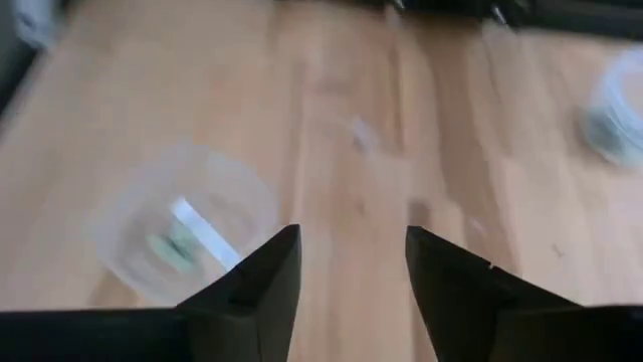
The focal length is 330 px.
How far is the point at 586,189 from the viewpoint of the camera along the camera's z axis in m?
0.280

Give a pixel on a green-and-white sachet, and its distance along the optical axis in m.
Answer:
(181, 236), 0.228 m

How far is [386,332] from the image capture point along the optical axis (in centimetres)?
21.5

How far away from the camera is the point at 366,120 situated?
0.289 meters

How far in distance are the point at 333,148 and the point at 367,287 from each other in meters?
0.114

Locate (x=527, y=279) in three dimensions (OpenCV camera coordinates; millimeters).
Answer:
(149, 73, 240)

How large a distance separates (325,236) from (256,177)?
0.071 meters

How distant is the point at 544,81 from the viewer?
333mm

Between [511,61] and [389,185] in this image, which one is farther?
[511,61]

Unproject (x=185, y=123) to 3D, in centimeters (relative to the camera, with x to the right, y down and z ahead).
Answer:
(-11.9, -4.9, 26.9)

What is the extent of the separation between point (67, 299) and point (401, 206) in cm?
23.5

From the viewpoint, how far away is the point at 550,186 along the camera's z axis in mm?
278

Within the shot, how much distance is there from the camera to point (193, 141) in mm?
263

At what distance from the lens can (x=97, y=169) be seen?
0.799 feet

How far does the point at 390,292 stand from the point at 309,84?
0.191 metres

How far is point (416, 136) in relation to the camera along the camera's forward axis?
0.287m

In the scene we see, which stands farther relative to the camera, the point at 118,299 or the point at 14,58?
the point at 14,58

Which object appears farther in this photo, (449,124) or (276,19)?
(276,19)
